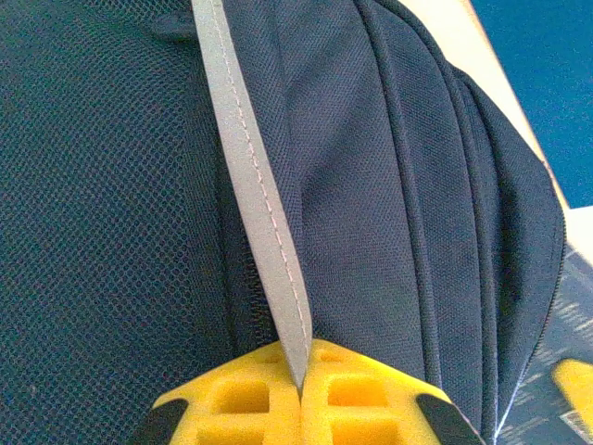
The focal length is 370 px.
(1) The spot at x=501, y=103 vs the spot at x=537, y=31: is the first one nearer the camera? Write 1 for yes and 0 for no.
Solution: 0
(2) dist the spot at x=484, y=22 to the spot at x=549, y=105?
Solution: It comes to 5 in.
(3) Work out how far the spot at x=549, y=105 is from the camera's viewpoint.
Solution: Around 19 in.
